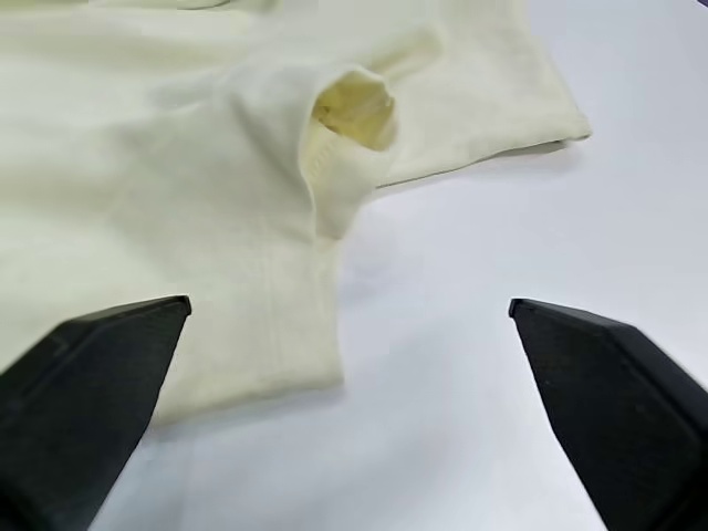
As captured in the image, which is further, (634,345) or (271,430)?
(271,430)

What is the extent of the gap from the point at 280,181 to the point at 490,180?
4.22 inches

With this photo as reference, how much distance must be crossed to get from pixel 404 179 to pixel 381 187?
0.013 metres

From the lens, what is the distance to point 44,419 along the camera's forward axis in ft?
0.174

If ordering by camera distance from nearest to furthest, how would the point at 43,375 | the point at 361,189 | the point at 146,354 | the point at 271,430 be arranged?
the point at 43,375
the point at 146,354
the point at 271,430
the point at 361,189

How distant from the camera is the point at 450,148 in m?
0.179

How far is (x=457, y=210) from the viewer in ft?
0.538

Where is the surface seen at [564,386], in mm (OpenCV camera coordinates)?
(48, 23, 76)

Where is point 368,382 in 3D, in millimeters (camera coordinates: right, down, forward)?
(6, 36, 124)

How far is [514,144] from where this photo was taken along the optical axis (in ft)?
0.601

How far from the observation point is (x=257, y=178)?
0.142 meters

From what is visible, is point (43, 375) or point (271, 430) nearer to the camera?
point (43, 375)

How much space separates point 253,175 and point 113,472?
11.3cm

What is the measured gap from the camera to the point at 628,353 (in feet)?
0.193

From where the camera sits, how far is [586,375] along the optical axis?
6.8cm

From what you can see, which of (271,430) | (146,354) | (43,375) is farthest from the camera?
(271,430)

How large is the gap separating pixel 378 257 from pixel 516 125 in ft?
0.393

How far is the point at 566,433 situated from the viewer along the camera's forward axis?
2.95 inches

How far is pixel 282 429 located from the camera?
116 millimetres

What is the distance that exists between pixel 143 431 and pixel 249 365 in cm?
4.2

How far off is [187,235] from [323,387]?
0.082 m

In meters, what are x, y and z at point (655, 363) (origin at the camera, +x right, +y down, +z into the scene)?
(0.051, 0.013, 0.057)

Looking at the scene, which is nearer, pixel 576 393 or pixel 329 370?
pixel 576 393
